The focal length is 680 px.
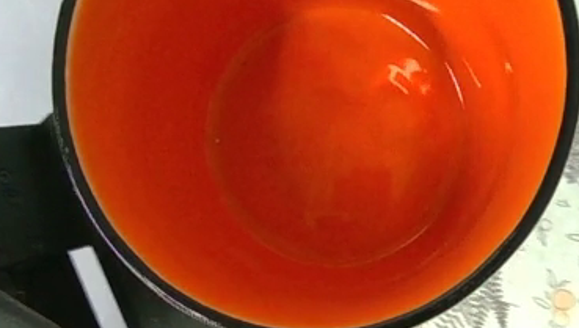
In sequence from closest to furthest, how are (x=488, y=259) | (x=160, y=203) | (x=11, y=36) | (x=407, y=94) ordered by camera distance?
1. (x=488, y=259)
2. (x=160, y=203)
3. (x=407, y=94)
4. (x=11, y=36)

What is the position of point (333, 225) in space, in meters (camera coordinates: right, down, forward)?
(0.010, 0.015, 0.160)

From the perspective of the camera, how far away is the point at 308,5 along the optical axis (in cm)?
15.8

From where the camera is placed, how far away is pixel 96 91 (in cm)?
12.5

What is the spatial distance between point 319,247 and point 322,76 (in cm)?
4.0

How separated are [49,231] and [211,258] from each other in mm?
130

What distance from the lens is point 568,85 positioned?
0.109 meters

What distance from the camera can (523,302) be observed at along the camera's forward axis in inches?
14.35

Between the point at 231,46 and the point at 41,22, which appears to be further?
the point at 41,22

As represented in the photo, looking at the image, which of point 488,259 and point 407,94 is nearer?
point 488,259

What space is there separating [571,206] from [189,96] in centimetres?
26.1

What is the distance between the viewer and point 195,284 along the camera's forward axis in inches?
4.73

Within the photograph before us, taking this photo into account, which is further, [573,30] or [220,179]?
[220,179]

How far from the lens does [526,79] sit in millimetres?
125

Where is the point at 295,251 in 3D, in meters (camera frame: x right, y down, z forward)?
(0.002, 0.021, 0.160)

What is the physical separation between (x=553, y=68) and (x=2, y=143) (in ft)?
0.651

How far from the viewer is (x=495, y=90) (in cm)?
13.8

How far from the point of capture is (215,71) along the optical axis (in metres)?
0.160

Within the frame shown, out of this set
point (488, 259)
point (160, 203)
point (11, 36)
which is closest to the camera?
point (488, 259)

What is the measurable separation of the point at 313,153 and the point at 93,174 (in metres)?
0.059

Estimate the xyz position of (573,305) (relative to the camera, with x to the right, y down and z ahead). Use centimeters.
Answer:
(14.8, 7.3, 34.0)

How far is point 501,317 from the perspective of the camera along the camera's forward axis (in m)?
0.375

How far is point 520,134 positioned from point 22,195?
18.2 centimetres
